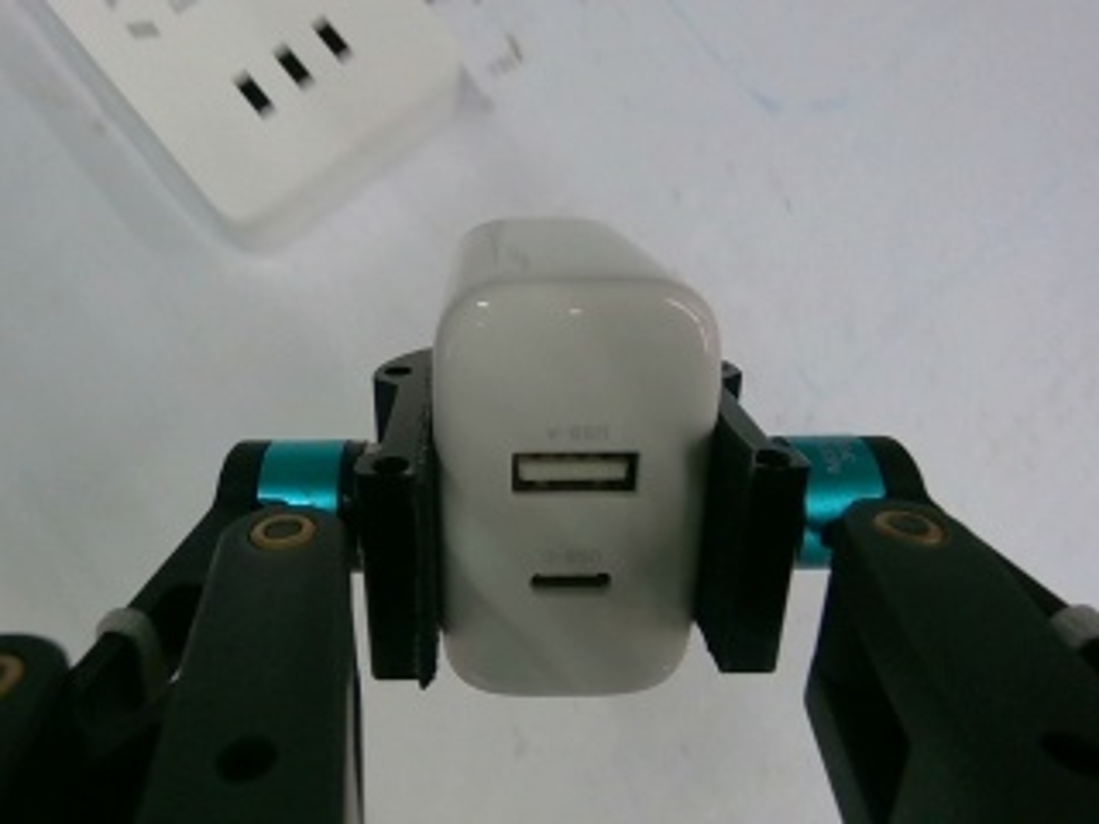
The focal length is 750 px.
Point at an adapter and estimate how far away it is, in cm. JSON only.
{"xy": [575, 351], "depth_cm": 8.7}
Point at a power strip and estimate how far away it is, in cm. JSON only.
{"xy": [283, 90], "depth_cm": 21.0}
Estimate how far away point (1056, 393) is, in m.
0.25
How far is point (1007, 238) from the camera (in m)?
0.26
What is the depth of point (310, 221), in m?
0.23
